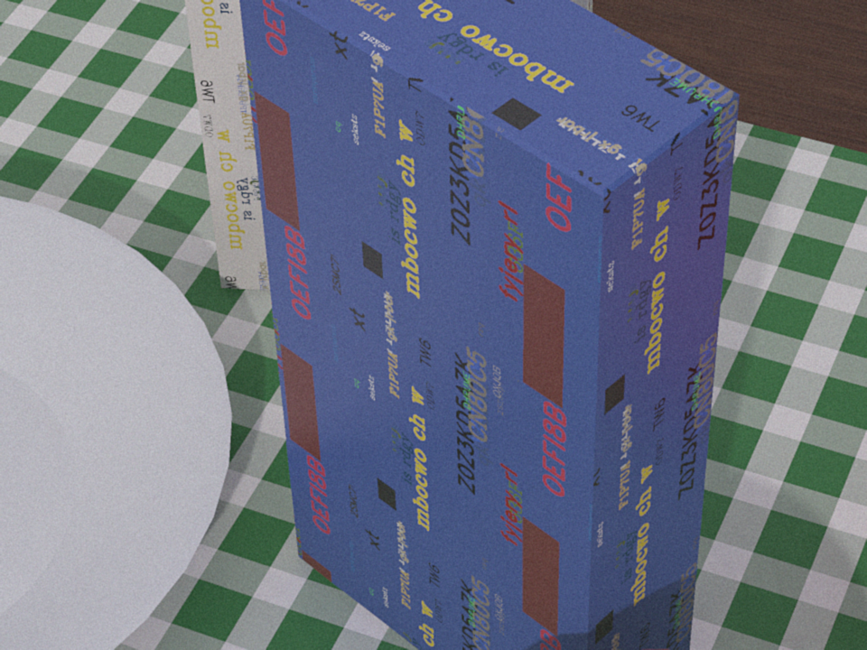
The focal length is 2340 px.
How far does the spot at pixel column 389, row 467 sit from the spot at pixel column 568, row 81? Report lengths in centimeters. No need to be exact. Spell it out.
Answer: twelve centimetres
Please report how much more distance separates the camera from the spot at pixel column 379, row 450 than from the spot at pixel column 454, row 31. Report lengths in centimeters. No need to be exact. Spell it out.
Answer: eight centimetres
What distance is the spot at pixel column 299, row 235 from the camera at? Report lengths in centimeters. No need to be exact. Spell it out.
Answer: forty-eight centimetres
